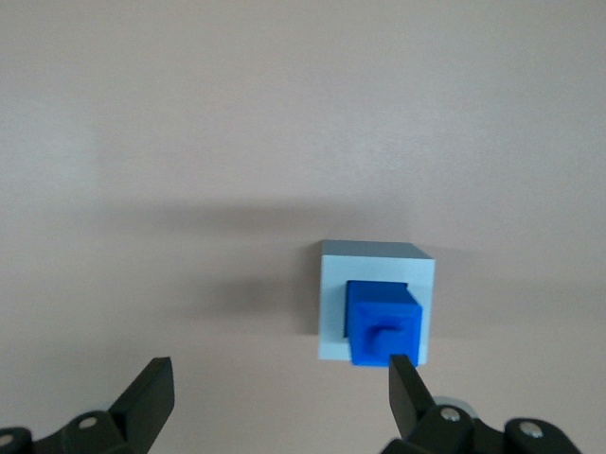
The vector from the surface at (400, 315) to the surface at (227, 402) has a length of 255 mm.
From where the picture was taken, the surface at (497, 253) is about 371 mm away.
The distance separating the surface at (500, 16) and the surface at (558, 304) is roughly 293 mm.
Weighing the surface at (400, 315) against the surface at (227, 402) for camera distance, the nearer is the surface at (400, 315).
